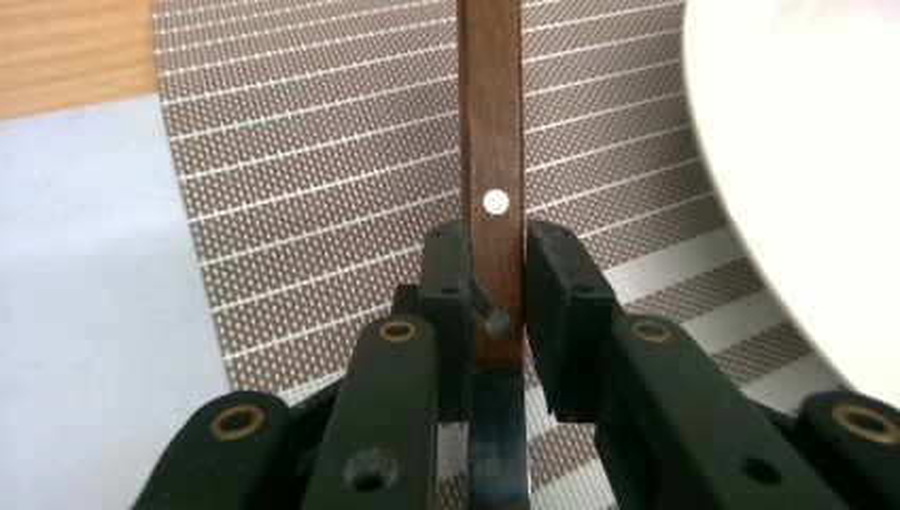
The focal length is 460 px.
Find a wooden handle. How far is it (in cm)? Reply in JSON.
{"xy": [497, 160], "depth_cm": 10.0}
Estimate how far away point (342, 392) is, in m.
0.06
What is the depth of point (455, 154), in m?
0.15
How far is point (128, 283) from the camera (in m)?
0.12
